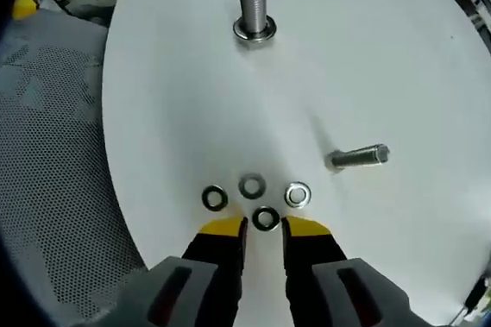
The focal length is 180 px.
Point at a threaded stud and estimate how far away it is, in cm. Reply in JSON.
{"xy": [254, 7], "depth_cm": 10.6}
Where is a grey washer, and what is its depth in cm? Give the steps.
Pixel: (252, 186)
Opposite edges: (238, 186), (266, 186)
Span in pixels = 266 - 238 = 28 px
Real span ≈ 2.0 cm
Depth = focal length × real span / span in pixels = 180 × 2.0 / 28 = 12.9 cm
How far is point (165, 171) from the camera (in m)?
0.132
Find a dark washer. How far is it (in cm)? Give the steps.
Pixel: (215, 198)
Opposite edges: (204, 188), (224, 208)
Span in pixels = √((224 - 204)² + (208 - 188)²) = 28 px
Real span ≈ 2.0 cm
Depth = focal length × real span / span in pixels = 180 × 2.0 / 28 = 12.9 cm
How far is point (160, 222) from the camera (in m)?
0.124
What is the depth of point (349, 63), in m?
0.144
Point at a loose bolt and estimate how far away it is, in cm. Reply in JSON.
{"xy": [359, 158], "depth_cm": 8.6}
